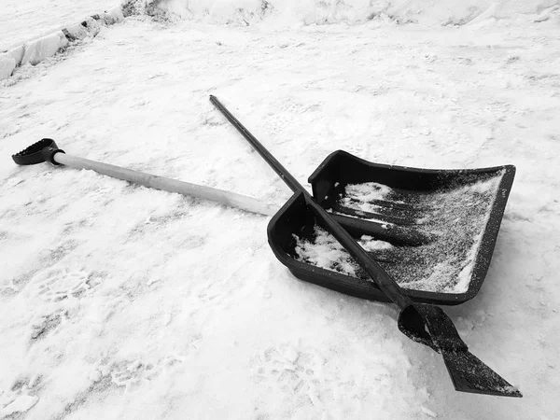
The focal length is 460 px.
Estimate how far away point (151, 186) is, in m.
1.360
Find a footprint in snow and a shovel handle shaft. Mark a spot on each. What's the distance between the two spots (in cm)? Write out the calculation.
Footprint in snow: at (292, 373), depth ≈ 82.0 cm
Shovel handle shaft: at (168, 185), depth ≈ 131.3 cm
Offset across the image ≈ 50.2 cm
Depth offset = 131.3 − 82.0 = 49.3 cm
Total distance = √(offset across the image² + depth offset²) = √(50.2² + 49.3²) = 70.4 cm
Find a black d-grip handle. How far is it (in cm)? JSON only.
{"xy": [38, 153], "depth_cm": 155.0}
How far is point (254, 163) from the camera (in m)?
1.443
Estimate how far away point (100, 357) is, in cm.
90.1
